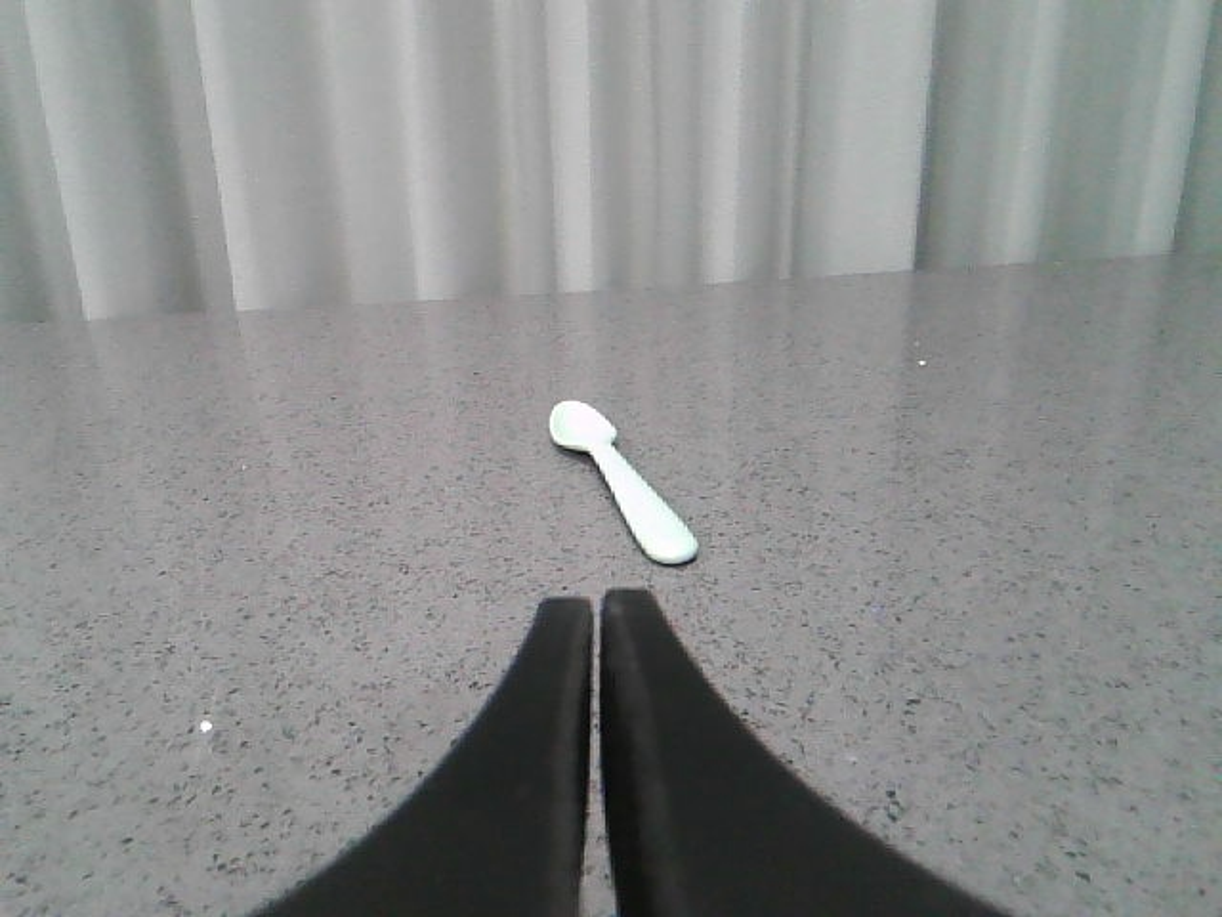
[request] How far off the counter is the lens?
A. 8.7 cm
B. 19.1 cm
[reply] B.
